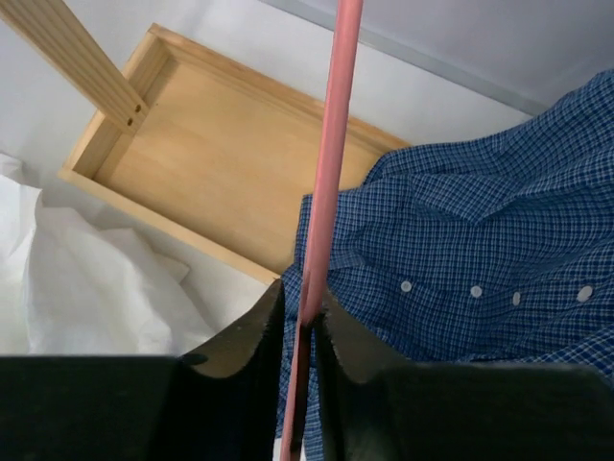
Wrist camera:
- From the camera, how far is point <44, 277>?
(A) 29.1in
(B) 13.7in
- (B) 13.7in
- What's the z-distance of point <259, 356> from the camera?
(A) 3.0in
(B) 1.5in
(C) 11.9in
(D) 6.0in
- (A) 3.0in
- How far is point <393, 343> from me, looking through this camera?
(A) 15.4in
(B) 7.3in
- (A) 15.4in
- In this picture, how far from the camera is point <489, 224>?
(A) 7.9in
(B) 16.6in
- (B) 16.6in
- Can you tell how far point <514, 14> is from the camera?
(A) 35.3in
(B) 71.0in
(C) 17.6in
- (C) 17.6in
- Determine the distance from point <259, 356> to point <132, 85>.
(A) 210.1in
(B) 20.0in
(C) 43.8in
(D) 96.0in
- (B) 20.0in
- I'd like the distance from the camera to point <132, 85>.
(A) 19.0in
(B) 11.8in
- (A) 19.0in
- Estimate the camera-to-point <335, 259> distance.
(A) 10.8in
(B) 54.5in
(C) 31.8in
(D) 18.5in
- (D) 18.5in
